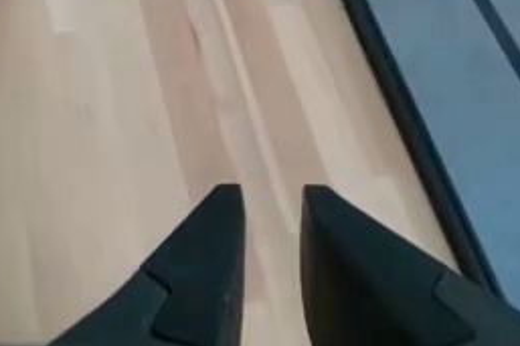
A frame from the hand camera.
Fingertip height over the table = 0.418 m.
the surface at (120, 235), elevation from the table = 0.000 m.
